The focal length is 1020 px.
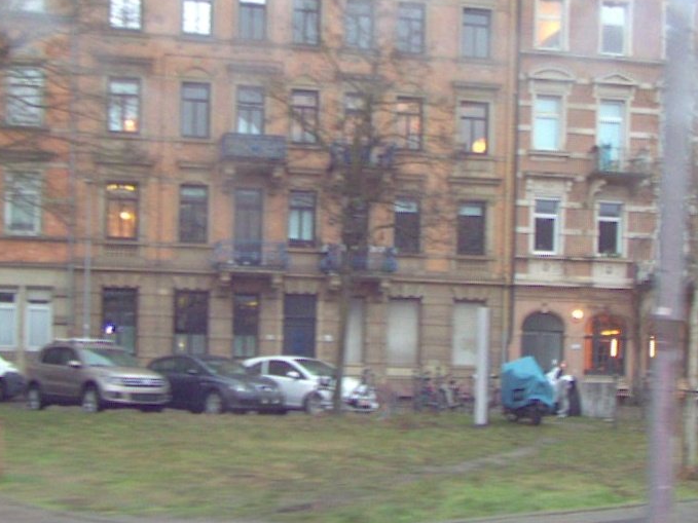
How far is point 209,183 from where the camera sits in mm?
35789

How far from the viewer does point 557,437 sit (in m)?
19.7

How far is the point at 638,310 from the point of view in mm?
39949

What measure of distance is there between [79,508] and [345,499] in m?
2.86

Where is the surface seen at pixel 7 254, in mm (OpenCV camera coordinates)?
(-11554, -281, 33652)

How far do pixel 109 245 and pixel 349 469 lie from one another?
23.4 metres

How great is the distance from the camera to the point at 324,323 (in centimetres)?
3655

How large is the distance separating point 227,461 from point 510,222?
89.0ft

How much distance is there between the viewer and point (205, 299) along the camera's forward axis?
40.5m

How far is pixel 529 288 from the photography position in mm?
38824

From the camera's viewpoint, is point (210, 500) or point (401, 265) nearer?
point (210, 500)

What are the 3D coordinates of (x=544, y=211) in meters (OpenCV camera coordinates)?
(7.11, -1.72, 39.45)

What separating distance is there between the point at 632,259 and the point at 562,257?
2.77m

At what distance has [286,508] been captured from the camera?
9455mm

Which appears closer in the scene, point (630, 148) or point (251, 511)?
point (251, 511)

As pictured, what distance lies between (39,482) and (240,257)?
25.1 meters

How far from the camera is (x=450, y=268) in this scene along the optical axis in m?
38.1

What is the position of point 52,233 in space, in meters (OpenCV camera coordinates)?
(-10.07, -0.95, 34.08)

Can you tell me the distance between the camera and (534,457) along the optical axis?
615 inches

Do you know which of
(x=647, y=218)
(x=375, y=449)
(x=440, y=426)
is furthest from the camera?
(x=647, y=218)

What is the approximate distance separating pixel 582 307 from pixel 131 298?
55.4ft

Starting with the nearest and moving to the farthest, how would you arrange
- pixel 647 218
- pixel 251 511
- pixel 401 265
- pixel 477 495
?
pixel 251 511, pixel 477 495, pixel 401 265, pixel 647 218

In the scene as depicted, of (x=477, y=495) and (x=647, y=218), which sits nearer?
(x=477, y=495)
